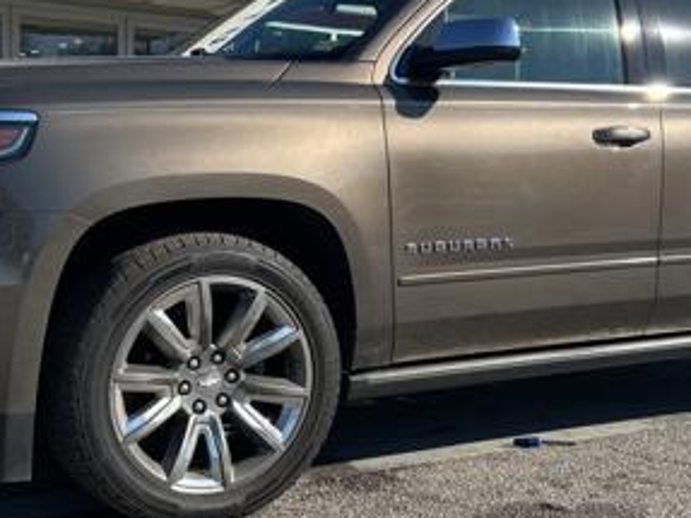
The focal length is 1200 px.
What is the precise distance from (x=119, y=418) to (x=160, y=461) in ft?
0.85

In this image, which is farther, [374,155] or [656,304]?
[656,304]

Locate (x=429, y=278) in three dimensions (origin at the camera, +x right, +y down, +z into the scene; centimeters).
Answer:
(29, 7, 405)

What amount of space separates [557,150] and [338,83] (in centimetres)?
88

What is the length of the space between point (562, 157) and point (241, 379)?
1.42 metres

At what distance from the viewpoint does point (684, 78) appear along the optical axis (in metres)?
4.73

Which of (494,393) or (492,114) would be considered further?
(494,393)

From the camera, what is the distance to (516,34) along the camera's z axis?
391cm

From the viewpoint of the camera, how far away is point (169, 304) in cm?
364

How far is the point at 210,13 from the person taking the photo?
45.2 ft

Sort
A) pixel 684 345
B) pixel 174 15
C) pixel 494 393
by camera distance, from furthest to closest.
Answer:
pixel 174 15 → pixel 494 393 → pixel 684 345

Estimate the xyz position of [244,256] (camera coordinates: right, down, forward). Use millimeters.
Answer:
(-310, -7, 3718)

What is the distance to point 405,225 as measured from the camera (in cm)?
398

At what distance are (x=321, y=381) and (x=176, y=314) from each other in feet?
1.72

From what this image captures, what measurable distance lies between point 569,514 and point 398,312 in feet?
2.89

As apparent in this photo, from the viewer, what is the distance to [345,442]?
4931 mm

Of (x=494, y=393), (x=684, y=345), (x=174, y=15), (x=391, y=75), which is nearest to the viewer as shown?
(x=391, y=75)

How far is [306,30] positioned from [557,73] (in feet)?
3.07

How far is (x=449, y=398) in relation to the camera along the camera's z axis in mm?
5776

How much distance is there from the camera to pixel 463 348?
423cm

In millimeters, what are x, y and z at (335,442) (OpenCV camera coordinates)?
(-38, 754, 4922)

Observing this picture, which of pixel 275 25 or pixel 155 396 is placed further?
pixel 275 25

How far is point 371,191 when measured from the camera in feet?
12.8
